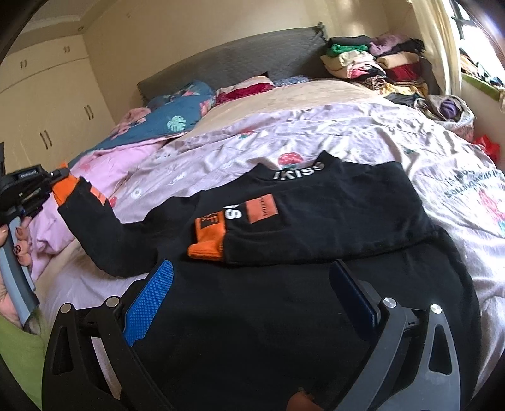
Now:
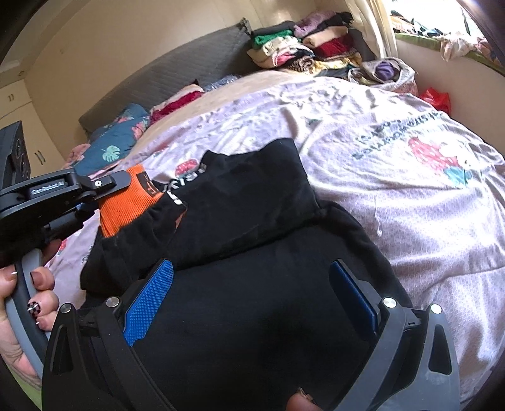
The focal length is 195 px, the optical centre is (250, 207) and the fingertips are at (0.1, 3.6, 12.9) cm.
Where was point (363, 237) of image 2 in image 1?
[459, 258]
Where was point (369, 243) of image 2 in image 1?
[462, 263]
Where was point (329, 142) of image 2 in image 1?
[426, 176]
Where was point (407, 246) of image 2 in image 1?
[478, 269]
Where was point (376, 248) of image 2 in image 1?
[466, 267]
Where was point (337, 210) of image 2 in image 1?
[446, 235]
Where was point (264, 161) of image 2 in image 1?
[384, 178]
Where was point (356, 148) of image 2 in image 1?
[446, 188]
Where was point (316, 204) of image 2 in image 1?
[433, 227]
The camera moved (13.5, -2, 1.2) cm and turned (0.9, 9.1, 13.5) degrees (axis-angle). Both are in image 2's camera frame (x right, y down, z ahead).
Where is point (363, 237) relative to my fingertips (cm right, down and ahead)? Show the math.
Match in image 1: (459, 258)
Lens distortion: too large to triangulate
Estimated depth ≈ 14.1 cm
Right of the camera ≈ 9.3 cm
Down from the camera ≈ 2.5 cm
From the fingertips = (right, down, depth) − fingertips = (9.3, 2.5, 14.1) − (0.1, 3.6, 12.9) = (9.2, -1.1, 1.2) cm
Would closing now pinch that exact spot? no
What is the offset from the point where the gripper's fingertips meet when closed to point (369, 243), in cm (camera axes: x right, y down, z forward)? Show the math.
Match in image 1: (462, 263)
Lens distortion: too large to triangulate
Estimated depth ≈ 13.5 cm
Right of the camera ≈ 9.6 cm
Down from the camera ≈ 3.0 cm
From the fingertips = (right, down, depth) − fingertips = (9.6, 3.0, 13.5) − (0.1, 3.6, 12.9) = (9.5, -0.6, 0.6) cm
Would closing now pinch that exact spot? no
